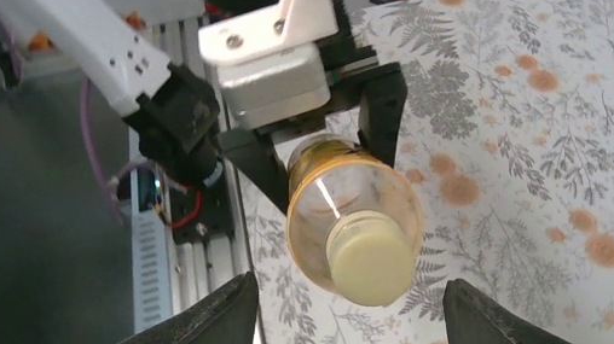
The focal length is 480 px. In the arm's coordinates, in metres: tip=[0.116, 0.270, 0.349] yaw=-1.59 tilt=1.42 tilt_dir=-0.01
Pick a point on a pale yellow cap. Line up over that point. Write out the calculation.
Pale yellow cap: pixel (369, 262)
Going straight down, the gripper lands at: (353, 311)
Gap right in the image ≈ 0.006 m
Gap up in the image ≈ 0.013 m
Image right, in the arm's axes = (cos(yaw), sin(yaw)) = (cos(-1.59), sin(-1.59)) = (-0.019, -1.000)
Image up, in the arm's axes = (-sin(yaw), cos(yaw)) = (1.000, -0.019)
Move = gap right · image right + gap up · image up = 0.006 · (-0.019, -1.000) + 0.013 · (1.000, -0.019) = (0.013, -0.006) m
Goal = tip + move = (0.116, 0.270) + (0.013, -0.006) = (0.129, 0.264) m
Length of the move = √(0.013² + (-0.006)²) = 0.014 m
Lined up before moving (within 0.02 m)? 0.014 < 0.02, so yes
